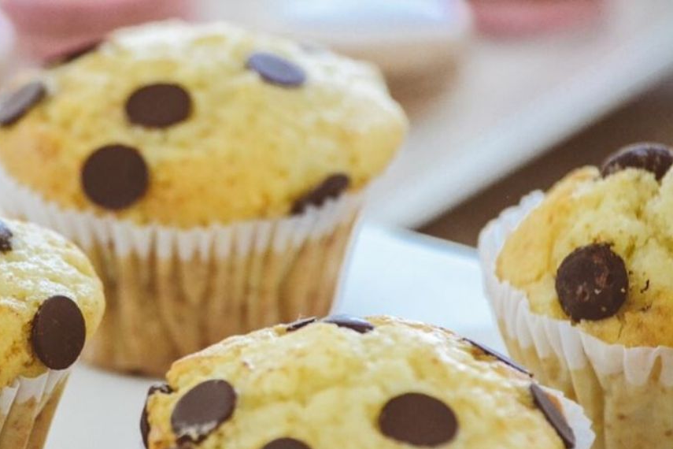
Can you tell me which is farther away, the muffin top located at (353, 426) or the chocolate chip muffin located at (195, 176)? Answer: chocolate chip muffin
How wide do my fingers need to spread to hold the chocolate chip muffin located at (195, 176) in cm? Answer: 6.9
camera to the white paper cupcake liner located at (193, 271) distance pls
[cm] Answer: 36.5
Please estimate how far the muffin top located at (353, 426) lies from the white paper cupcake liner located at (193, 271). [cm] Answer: 9.1
